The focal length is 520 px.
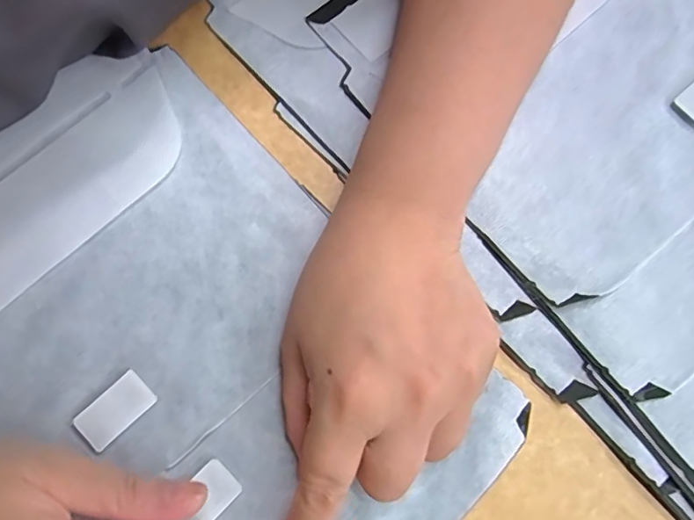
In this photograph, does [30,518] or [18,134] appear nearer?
[30,518]

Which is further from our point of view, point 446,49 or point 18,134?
point 18,134

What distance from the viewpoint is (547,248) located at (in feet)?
0.810

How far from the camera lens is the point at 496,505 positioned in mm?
230

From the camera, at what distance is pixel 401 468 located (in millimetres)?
194

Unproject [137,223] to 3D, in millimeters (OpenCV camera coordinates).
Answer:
(-98, -17, 247)

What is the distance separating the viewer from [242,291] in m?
0.244

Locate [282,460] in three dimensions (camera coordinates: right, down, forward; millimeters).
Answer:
(-28, 89, 231)

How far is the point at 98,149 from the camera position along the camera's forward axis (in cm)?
25.4

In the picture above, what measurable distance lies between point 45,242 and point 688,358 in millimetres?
297

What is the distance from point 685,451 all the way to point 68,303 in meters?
0.280

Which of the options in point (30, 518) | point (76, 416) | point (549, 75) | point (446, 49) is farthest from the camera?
point (549, 75)

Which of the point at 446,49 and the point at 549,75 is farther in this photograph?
the point at 549,75

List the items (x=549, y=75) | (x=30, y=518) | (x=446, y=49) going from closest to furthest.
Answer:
(x=30, y=518) → (x=446, y=49) → (x=549, y=75)

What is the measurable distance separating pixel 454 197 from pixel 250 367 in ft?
0.386

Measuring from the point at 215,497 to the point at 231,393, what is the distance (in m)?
0.043

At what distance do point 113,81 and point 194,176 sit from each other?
66 mm

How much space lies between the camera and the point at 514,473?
0.233m

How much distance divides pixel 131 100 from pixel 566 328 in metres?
0.235

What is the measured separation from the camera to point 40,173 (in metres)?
0.253

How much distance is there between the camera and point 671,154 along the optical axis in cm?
24.9

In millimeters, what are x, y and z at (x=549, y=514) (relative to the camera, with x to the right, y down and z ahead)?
(89, 112, 230)

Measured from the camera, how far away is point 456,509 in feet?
0.749
